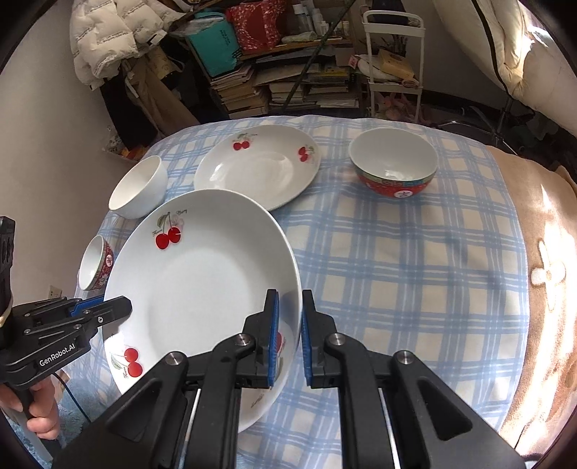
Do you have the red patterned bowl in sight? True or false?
true
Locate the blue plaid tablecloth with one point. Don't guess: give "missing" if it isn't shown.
(397, 271)
